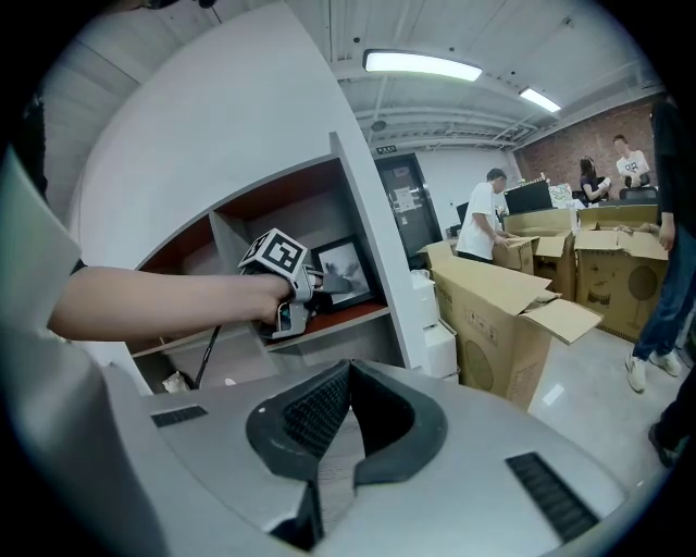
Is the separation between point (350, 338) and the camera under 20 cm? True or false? false
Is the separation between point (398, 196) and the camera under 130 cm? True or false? false
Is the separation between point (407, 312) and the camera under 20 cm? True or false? false
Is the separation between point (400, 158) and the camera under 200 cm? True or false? false
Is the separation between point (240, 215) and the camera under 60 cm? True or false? true
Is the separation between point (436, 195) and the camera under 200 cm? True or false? false
